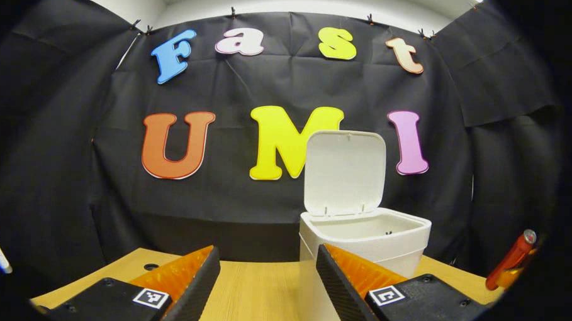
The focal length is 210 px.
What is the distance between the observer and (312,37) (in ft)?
2.568

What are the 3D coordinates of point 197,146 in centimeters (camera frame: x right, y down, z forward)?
(-29.2, -5.4, 61.9)

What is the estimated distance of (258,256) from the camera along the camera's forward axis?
607 mm

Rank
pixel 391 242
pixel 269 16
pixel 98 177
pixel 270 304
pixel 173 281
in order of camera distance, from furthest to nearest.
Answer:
pixel 269 16, pixel 98 177, pixel 270 304, pixel 391 242, pixel 173 281

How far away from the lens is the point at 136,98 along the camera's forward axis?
603mm

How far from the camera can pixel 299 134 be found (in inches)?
26.92

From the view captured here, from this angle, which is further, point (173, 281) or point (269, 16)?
point (269, 16)

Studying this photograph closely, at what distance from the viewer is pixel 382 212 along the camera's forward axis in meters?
0.378

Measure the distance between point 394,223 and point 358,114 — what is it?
1.672 ft

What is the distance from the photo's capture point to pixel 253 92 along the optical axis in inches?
26.84

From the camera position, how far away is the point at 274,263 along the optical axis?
2.005 feet

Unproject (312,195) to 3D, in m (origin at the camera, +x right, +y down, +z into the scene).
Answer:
(0.051, 0.077, 0.379)

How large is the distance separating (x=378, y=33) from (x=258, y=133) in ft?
3.345

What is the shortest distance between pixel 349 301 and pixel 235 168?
1.937 ft

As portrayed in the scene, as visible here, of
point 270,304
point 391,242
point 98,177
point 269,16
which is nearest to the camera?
point 391,242

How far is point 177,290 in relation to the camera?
7.2 centimetres

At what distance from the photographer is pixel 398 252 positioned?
8.45 inches

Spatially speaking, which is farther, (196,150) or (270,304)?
(196,150)

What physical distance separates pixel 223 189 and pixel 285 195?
202 millimetres

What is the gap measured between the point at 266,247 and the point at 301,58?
84.5cm

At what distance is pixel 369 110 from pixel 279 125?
360 millimetres

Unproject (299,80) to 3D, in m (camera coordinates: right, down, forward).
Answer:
(0.058, -0.355, 0.724)

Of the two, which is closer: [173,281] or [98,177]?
[173,281]
